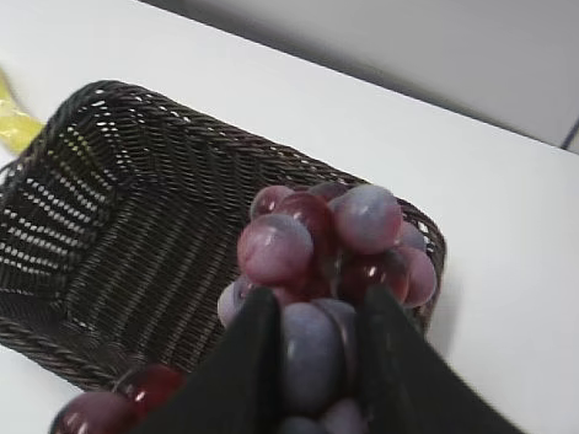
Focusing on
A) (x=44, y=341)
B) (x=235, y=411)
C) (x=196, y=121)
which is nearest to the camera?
(x=235, y=411)

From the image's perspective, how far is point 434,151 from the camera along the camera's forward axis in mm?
508

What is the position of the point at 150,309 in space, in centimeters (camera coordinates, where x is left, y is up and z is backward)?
(10.8, -7.2, -48.2)

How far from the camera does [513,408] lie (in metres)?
0.414

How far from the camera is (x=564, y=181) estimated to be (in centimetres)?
48.1

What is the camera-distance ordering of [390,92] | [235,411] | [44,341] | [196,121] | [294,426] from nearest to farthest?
[235,411] → [294,426] → [44,341] → [196,121] → [390,92]

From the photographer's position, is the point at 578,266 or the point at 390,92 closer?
the point at 578,266

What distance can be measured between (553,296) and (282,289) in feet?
1.223

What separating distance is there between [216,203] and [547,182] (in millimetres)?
271

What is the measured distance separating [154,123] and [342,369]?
0.389 meters

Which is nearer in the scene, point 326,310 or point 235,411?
point 235,411

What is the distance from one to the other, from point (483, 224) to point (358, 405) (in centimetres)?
38.8

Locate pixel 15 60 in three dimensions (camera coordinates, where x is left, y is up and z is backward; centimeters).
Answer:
(26.8, 15.3, -61.3)

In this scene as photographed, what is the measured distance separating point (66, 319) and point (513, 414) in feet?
1.114

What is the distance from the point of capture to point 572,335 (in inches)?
16.83

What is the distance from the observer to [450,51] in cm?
51.6

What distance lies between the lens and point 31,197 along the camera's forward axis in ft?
1.522

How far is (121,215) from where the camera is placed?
51.7 cm

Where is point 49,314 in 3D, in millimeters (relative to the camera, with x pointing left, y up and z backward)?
(180, -73, -472)

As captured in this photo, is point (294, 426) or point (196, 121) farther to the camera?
point (196, 121)

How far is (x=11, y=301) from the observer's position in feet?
1.466

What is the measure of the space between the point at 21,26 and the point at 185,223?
0.975 ft

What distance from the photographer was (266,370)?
0.094 m
